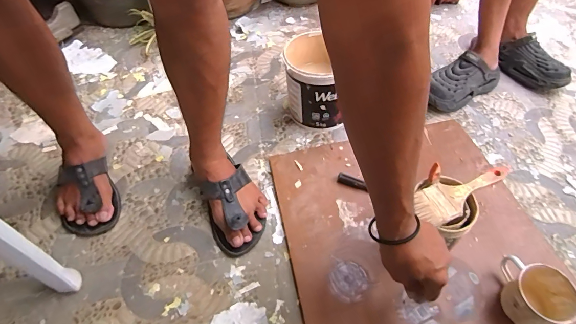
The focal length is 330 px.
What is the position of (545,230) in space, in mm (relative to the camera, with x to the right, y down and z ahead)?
(547, 145, 653)

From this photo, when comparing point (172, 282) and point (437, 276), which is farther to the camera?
point (172, 282)

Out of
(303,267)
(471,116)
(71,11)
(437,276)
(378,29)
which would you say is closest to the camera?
(378,29)

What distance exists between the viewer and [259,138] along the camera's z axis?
33.21 inches

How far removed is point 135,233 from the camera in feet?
2.33

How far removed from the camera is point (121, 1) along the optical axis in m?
1.10

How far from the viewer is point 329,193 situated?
720 millimetres

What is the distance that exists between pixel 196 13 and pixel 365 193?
47.7cm

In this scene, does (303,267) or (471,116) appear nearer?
(303,267)

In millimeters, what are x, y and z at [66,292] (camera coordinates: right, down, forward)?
(-389, 229, 627)

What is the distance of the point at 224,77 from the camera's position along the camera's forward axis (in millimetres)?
541

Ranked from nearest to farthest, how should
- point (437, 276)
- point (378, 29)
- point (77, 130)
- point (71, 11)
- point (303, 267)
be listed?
1. point (378, 29)
2. point (437, 276)
3. point (303, 267)
4. point (77, 130)
5. point (71, 11)

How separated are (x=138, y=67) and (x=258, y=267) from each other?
75.3cm

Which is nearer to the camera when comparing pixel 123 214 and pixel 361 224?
pixel 361 224

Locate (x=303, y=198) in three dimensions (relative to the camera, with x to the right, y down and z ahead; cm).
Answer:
(3.5, 8.0, 71.6)

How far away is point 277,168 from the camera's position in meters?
0.77

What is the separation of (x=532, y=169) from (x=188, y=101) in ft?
2.59

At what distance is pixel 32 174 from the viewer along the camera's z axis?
822 mm

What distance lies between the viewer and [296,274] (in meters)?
0.62

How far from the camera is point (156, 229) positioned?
713mm

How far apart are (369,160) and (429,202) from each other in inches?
8.42

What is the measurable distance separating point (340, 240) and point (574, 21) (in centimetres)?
134.6

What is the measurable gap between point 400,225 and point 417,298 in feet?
0.51
